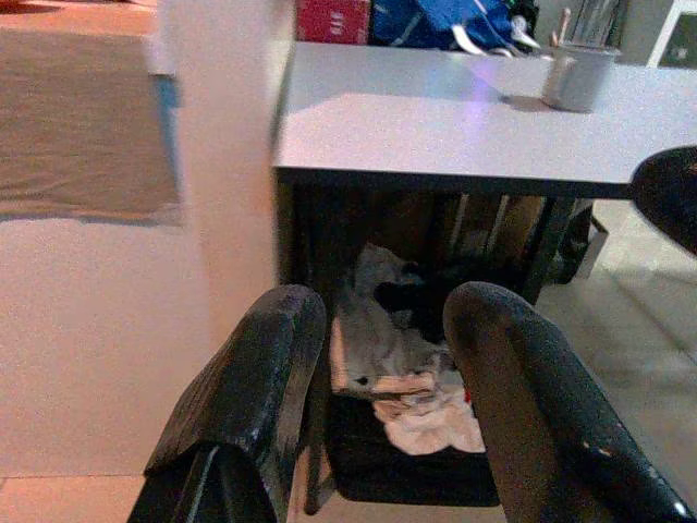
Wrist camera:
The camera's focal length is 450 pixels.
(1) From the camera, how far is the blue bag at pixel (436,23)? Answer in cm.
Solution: 99.6 centimeters
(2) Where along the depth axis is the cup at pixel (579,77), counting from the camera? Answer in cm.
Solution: 57.3 centimeters
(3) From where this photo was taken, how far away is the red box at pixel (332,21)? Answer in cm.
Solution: 92.3 centimeters
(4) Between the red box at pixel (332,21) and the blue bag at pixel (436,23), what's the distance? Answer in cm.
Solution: 24.4 centimeters
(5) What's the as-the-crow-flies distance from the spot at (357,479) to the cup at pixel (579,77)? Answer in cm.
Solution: 74.9 centimeters
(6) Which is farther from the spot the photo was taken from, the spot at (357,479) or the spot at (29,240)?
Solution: the spot at (357,479)
